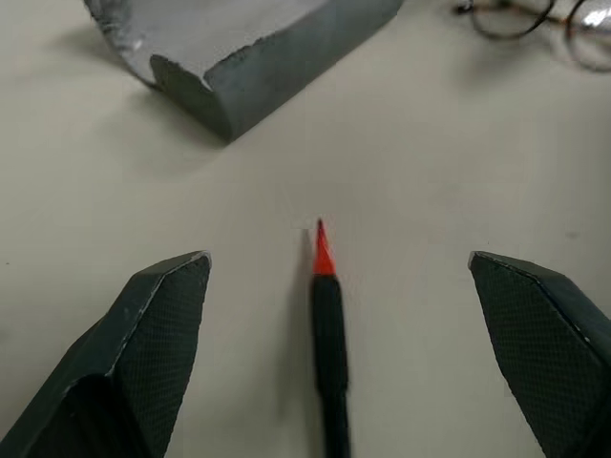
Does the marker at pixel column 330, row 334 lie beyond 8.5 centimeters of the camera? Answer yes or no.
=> Yes
